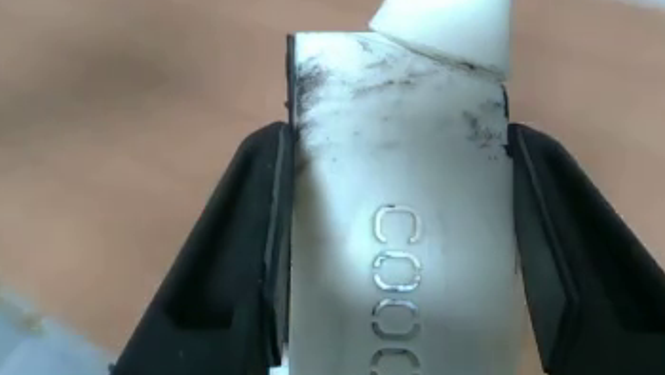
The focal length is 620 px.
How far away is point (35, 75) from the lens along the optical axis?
0.784 metres

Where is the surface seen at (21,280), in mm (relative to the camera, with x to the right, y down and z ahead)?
(-286, 86, 583)

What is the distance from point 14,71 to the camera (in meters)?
0.798

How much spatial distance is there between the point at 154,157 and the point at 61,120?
0.146 metres

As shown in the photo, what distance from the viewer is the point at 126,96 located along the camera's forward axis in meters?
0.728

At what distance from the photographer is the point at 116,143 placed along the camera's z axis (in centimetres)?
67.9

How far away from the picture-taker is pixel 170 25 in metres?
0.801

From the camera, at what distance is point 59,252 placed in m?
0.595

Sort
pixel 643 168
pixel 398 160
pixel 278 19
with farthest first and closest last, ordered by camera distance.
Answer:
pixel 278 19 > pixel 643 168 > pixel 398 160

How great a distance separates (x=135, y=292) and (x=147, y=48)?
1.161ft

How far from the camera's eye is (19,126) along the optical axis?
72.6 centimetres

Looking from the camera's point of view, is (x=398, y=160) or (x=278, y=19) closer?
(x=398, y=160)

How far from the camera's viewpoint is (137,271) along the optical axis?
1.857 ft

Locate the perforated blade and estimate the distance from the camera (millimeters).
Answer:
(403, 143), 139 millimeters

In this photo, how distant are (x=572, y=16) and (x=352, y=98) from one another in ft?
2.056

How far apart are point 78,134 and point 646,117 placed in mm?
600

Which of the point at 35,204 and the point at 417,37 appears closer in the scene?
the point at 417,37

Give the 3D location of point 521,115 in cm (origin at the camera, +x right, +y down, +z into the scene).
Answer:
(18.9, -7.2, 61.0)
